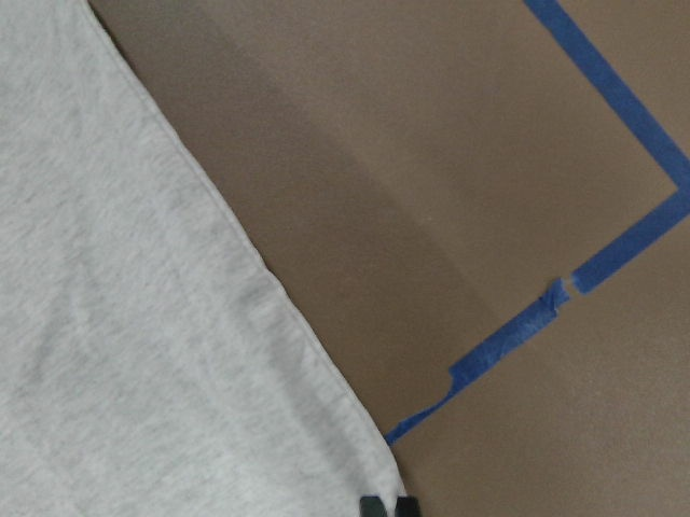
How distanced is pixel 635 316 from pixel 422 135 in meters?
0.110

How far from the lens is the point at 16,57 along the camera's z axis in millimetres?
217

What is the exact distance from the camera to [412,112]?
0.666ft

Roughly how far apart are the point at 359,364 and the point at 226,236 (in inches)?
2.97

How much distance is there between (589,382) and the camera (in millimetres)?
195

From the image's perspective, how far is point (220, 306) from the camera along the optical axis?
0.663 ft

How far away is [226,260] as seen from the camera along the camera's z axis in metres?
0.204

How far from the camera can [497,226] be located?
0.199 m

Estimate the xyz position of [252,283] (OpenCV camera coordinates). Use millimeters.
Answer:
(-38, 11, 202)

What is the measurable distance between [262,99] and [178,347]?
0.357ft

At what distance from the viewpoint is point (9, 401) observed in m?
0.213

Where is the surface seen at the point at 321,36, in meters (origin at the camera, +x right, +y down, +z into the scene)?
(-0.010, -0.092, 0.207)

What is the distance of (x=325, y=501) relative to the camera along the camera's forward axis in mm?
195

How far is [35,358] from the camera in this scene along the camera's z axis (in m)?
0.213

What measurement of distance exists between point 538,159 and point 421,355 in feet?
0.300

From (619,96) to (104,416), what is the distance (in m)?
0.248

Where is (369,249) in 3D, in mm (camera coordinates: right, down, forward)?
(9, -3, 203)

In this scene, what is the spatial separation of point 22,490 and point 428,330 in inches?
7.30
